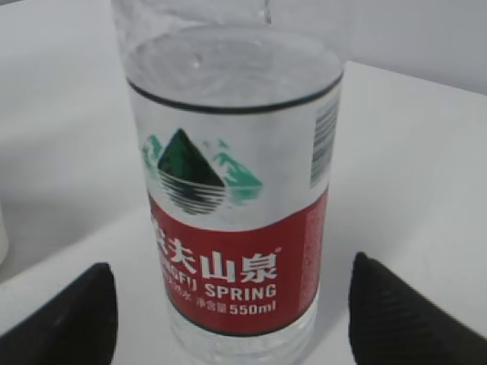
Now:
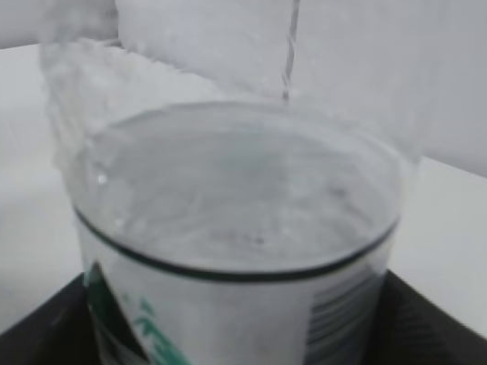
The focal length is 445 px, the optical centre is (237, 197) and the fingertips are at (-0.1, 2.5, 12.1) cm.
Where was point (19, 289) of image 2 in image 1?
[84, 200]
